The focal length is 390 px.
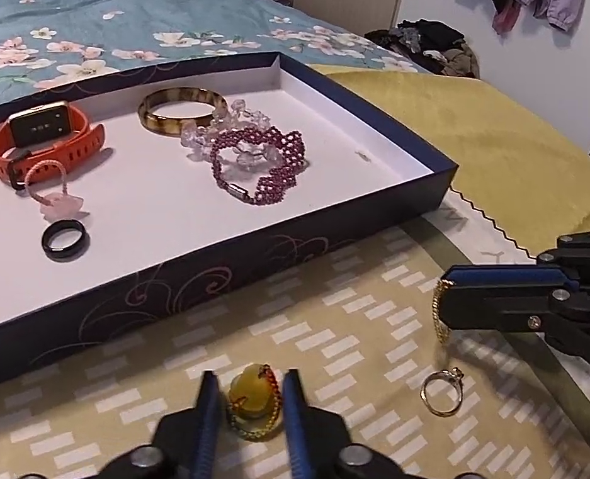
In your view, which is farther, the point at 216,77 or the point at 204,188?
the point at 216,77

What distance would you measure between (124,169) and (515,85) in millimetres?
1711

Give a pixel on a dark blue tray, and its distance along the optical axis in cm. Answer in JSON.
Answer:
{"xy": [145, 306], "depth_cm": 12.8}

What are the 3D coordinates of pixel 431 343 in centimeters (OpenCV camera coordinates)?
(5.9, 4.3, 15.5)

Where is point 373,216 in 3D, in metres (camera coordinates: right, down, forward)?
(0.037, -0.011, 0.182)

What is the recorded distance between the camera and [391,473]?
6.9cm

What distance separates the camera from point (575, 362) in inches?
6.35

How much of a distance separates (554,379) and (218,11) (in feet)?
3.669

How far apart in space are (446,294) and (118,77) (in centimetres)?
24.6

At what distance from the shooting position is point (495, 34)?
1368 millimetres

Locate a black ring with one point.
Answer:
(63, 242)

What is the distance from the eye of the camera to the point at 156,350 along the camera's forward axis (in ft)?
0.425

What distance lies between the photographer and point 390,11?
178.1cm

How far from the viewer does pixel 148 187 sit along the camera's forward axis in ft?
0.633

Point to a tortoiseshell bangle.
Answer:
[183,109]

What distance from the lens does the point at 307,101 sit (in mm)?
297

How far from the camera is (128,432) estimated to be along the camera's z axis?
10.5 centimetres

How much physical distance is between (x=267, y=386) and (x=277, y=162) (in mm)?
140

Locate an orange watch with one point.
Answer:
[45,143]

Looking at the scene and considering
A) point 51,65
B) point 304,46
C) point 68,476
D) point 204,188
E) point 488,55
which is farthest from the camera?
point 488,55

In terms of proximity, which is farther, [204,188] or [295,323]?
[204,188]

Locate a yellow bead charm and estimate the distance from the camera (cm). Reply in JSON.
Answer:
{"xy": [254, 404], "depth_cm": 11.4}
